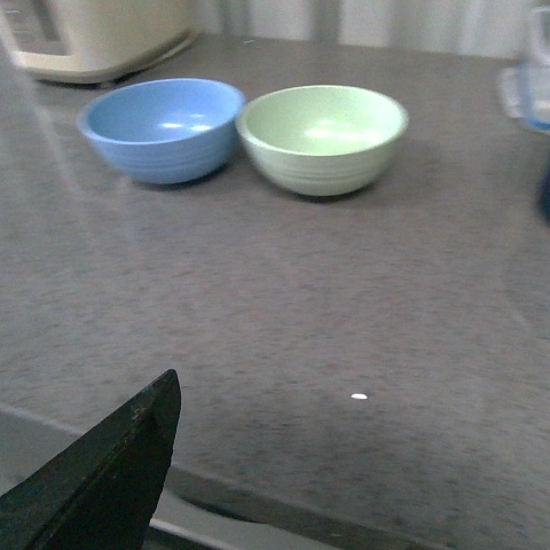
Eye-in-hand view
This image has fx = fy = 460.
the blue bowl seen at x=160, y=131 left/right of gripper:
left
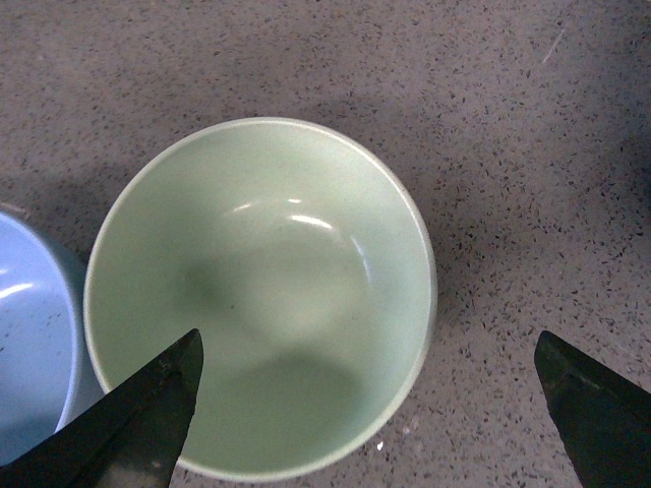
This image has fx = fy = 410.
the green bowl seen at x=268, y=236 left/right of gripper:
left
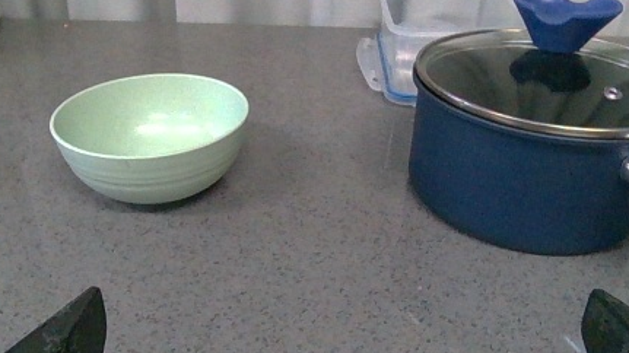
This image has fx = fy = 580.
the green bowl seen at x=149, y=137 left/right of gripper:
left
